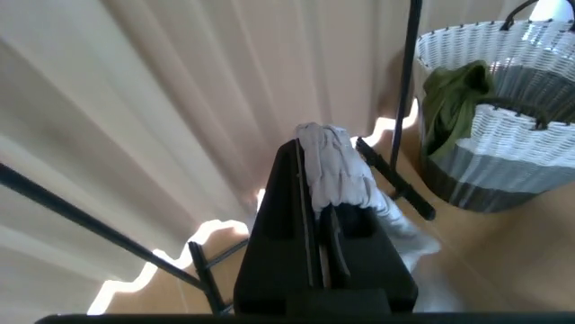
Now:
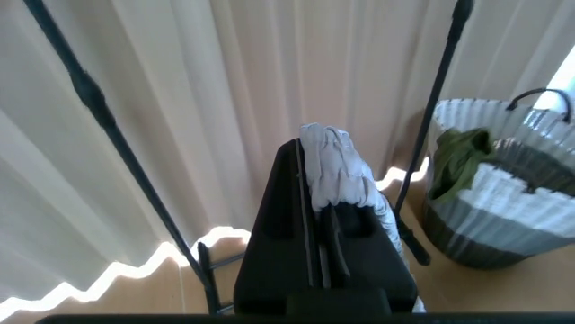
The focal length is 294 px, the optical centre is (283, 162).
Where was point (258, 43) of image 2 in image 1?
[179, 13]
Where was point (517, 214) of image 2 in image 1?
[525, 154]
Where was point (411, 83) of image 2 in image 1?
[384, 20]
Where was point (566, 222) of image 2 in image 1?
out of view
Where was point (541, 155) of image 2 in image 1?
[547, 74]
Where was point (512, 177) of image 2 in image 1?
[517, 115]
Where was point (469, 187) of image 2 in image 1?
[468, 135]
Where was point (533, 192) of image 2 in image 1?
[543, 127]
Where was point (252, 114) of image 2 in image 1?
[204, 99]
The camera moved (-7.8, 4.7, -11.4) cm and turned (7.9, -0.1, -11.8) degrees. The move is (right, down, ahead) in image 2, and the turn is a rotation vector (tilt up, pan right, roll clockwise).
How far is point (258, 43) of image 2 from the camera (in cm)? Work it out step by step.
In image 1: (179, 13)
Lens distortion: small
Corrected for the turn = (179, 13) rotated by (-7.9, 0.1, 11.8) degrees = (213, 44)
Disparity in x = 213 - 258 = -45 px
Pixels from centre = 213 - 283 = -70 px
Depth = (focal length * move right - pixels from centre * move ahead) / disparity = (294 * (-7.8) - (-70) * (-11.4)) / (-45) = (-2293.2 - 798) / (-45) = -3091.2 / (-45) = 68.7 cm
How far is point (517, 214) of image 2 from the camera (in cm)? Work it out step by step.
In image 1: (525, 154)
Lens distortion: too large to triangulate
Depth: about 75.5 cm
